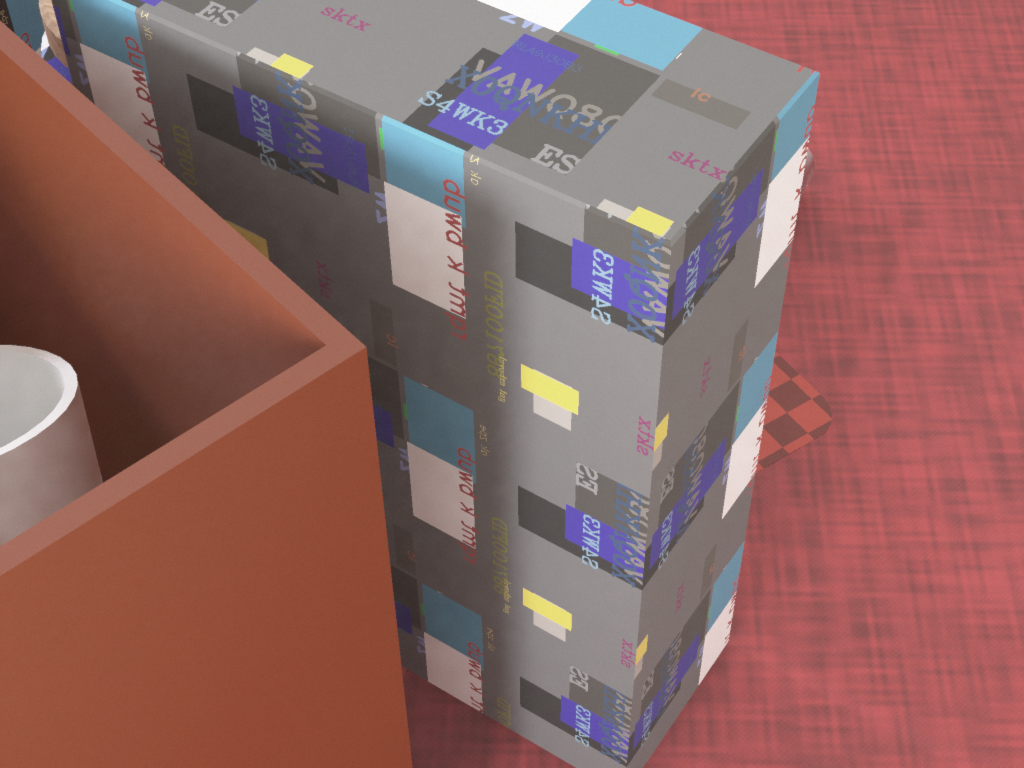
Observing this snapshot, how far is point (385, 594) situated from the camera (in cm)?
35.9

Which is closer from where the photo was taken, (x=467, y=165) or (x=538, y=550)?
(x=467, y=165)

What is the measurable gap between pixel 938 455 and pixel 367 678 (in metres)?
0.26

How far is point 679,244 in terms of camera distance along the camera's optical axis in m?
0.32

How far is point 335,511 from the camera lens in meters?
0.33

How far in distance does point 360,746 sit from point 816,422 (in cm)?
24.1

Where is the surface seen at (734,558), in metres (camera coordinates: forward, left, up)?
(0.477, -0.063, -0.049)

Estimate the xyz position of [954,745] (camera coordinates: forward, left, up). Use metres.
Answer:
(0.495, -0.130, -0.106)

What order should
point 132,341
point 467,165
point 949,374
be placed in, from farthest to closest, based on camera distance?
point 949,374, point 132,341, point 467,165

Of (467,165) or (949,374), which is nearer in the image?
(467,165)

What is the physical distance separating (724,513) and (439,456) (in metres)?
0.08

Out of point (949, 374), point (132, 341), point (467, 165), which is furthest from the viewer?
point (949, 374)

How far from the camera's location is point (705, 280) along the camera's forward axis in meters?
0.35

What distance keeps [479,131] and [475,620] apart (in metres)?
0.17

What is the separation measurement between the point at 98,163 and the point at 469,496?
129mm

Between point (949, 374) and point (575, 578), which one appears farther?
point (949, 374)

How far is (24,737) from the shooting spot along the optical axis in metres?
0.30

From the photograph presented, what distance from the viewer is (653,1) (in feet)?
2.40

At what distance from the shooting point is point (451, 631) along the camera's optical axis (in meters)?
0.48

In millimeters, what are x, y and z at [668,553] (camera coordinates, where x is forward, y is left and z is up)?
(412, -38, -41)

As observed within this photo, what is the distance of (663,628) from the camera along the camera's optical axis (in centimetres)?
44.0

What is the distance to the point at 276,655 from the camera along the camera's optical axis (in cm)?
34.3

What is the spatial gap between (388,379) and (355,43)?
0.284ft
